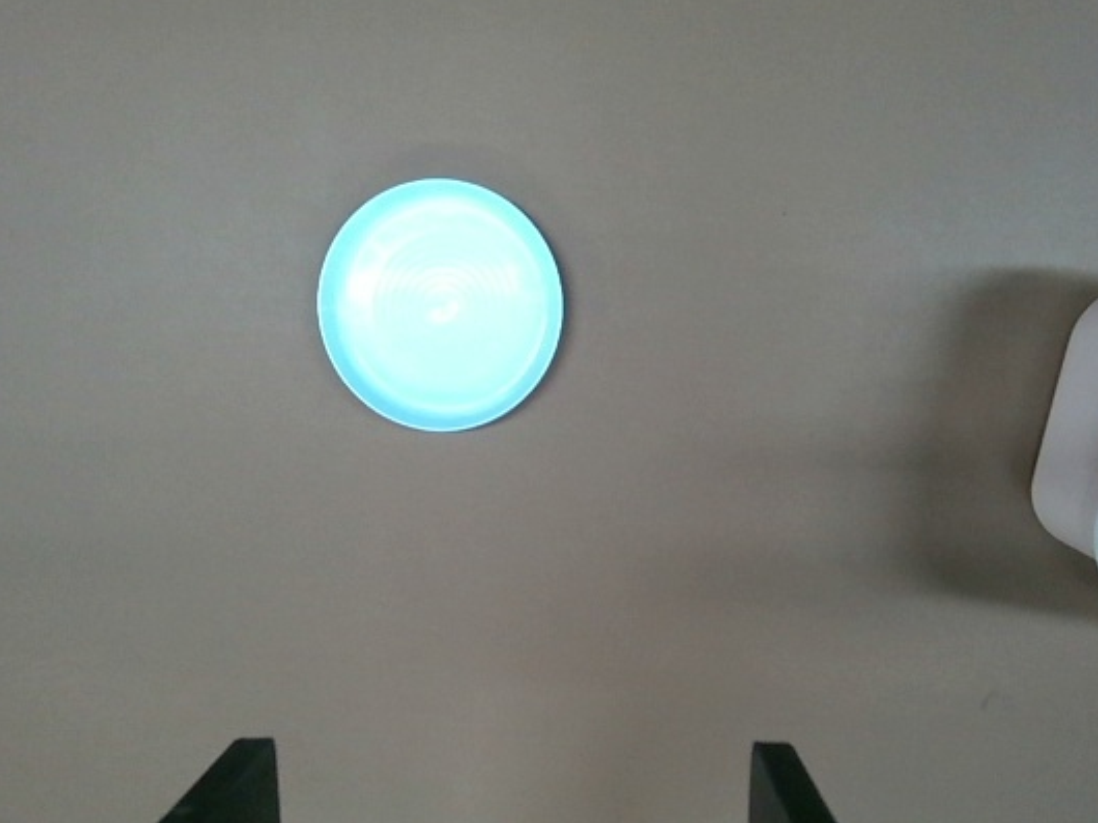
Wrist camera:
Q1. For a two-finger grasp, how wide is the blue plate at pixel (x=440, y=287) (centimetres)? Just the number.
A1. 18.4

